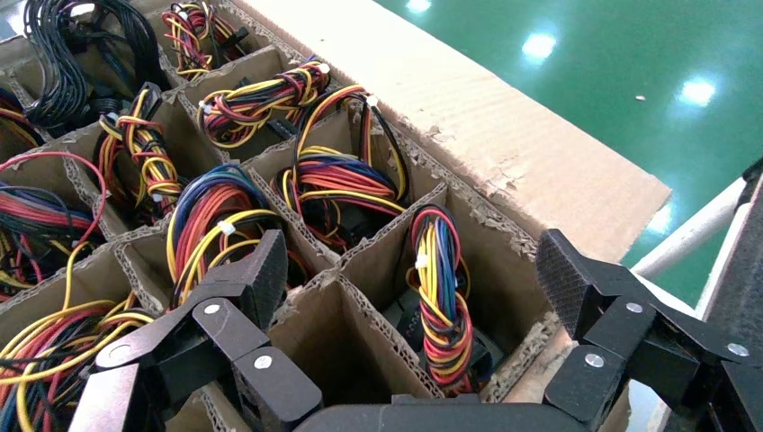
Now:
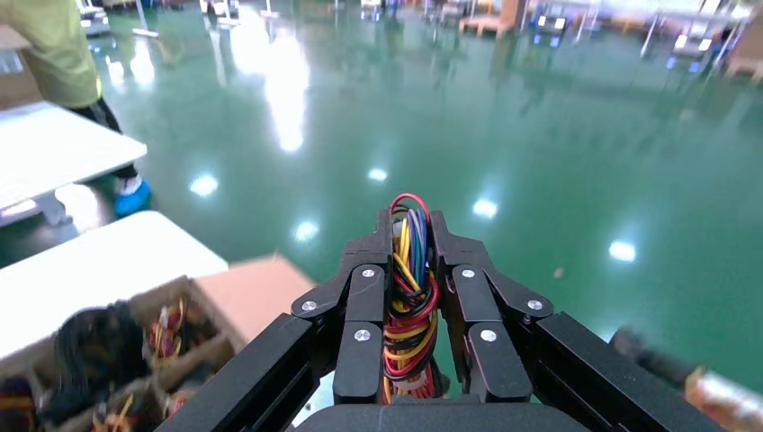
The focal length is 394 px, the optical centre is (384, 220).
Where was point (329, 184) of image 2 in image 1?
out of view
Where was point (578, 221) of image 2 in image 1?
[675, 36]
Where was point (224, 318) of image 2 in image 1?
[270, 22]
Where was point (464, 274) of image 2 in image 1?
on the gripper
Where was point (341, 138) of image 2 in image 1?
out of view
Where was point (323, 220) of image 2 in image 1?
hidden
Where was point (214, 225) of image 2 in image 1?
hidden
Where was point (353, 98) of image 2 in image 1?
out of view
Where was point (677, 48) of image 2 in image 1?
out of view
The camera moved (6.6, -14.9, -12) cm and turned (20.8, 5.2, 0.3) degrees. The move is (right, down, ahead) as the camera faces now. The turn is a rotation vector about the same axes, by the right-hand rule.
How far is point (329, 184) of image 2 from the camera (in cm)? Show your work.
In image 1: out of view, so can't triangulate
Estimated depth: about 235.8 cm
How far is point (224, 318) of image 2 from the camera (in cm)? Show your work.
In image 1: (270, 22)
Lens distortion: small
Without the rotation = (270, 22) rotated by (-20.8, -5.2, -0.3) degrees = (243, 177)
Disparity in y = 177 - 318 = -141 px
Pixels from centre = 177 - 220 = -43 px
Depth = (focal length * move down - pixels from centre * move ahead) / disparity = (394 * (-14.9) - (-43) * (-12)) / (-141) = (-5870.6 - 516) / (-141) = -6386.6 / (-141) = 45.3 cm
